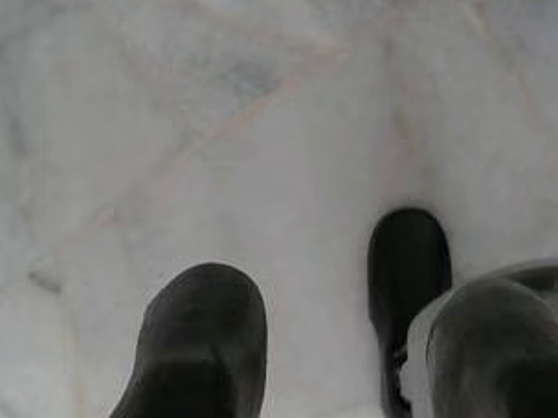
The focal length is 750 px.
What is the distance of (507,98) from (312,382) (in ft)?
0.963

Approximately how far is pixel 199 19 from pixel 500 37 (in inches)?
9.86

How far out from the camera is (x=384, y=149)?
2.082 ft

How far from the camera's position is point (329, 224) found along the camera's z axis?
64.1 centimetres

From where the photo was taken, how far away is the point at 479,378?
0.079m

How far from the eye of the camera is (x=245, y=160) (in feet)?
2.118

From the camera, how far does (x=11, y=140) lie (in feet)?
2.189

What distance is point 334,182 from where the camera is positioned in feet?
2.097

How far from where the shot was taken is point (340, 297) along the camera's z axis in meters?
0.643

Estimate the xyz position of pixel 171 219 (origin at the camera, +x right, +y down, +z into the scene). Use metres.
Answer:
(-0.094, 0.009, 0.655)

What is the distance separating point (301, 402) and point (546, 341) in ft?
1.942

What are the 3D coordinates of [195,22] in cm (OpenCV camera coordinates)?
(-7.0, -15.5, 64.5)

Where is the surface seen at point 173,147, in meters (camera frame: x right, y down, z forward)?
(-0.091, -0.052, 0.651)

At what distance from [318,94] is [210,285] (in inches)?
21.63

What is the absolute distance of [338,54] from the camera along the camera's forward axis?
635mm

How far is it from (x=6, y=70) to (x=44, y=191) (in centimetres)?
10.9

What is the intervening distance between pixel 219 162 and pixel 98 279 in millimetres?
152

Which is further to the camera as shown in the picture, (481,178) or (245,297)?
(481,178)

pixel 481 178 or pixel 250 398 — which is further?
pixel 481 178

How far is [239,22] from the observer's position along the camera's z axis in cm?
64.2

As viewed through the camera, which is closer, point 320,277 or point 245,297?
point 245,297
